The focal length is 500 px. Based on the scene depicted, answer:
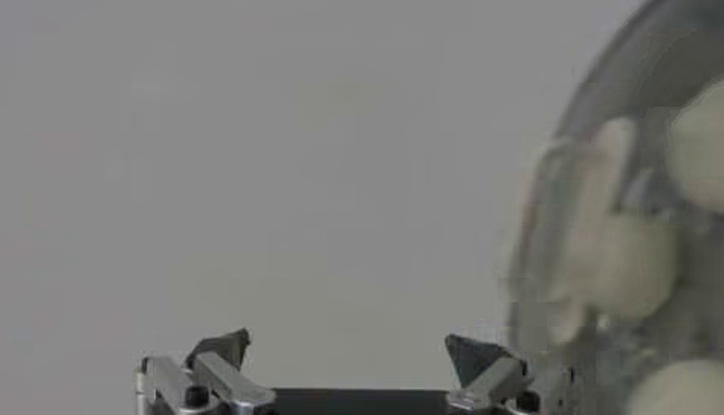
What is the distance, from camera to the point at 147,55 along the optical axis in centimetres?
58.3

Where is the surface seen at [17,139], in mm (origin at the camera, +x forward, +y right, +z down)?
(572, -412, -81)

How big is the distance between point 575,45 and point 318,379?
0.497 metres

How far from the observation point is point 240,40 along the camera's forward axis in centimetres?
59.2

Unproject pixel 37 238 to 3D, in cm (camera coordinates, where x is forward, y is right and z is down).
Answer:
(57.4, -38.9, 3.7)

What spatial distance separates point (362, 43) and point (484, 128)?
0.176 meters

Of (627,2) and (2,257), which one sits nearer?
(2,257)

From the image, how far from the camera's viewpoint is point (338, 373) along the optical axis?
592 mm

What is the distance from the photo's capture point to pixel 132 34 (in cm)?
58.2

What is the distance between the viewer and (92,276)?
0.579 m

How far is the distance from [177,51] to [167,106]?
0.218 feet

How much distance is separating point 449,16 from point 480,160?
175 millimetres

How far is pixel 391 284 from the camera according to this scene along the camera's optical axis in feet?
1.960

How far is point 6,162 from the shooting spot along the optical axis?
0.571 metres

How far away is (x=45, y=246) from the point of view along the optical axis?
574 mm

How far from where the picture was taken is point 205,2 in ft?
1.930

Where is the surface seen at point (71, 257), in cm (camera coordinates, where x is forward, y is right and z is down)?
(57.7, -34.9, 5.9)

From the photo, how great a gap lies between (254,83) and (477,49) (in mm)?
267

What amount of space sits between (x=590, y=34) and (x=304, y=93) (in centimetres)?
34.3
